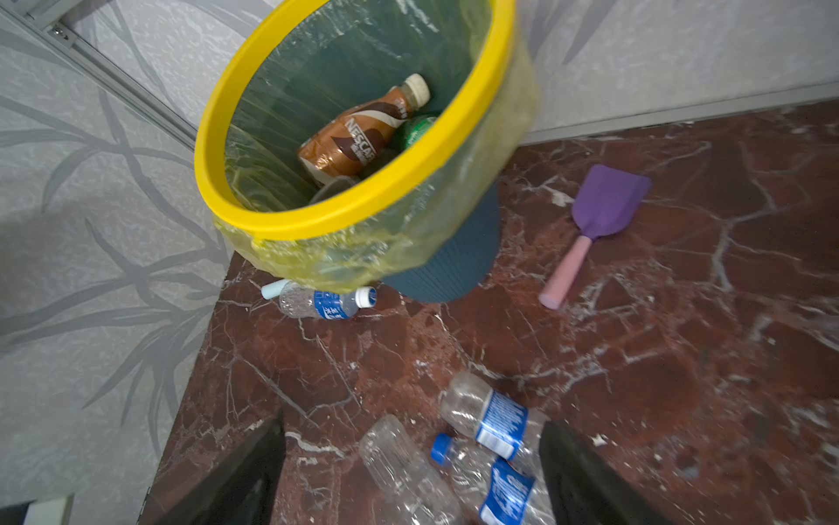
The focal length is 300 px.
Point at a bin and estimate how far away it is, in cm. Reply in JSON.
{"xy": [324, 55], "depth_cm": 32.5}
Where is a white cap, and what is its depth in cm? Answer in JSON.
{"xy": [415, 81], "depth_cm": 34.2}
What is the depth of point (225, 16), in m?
0.423
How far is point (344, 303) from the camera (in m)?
0.450
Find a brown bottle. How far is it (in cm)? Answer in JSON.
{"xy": [345, 146], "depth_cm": 32.7}
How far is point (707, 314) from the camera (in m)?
0.326
